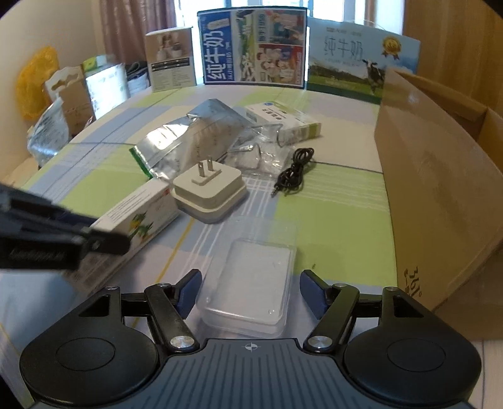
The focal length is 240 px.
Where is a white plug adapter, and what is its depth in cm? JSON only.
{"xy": [207, 191], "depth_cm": 21.4}
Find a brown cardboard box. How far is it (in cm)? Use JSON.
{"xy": [442, 179], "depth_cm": 11.3}
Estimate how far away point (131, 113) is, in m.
0.468
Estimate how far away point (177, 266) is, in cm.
18.8
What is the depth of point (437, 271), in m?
0.105
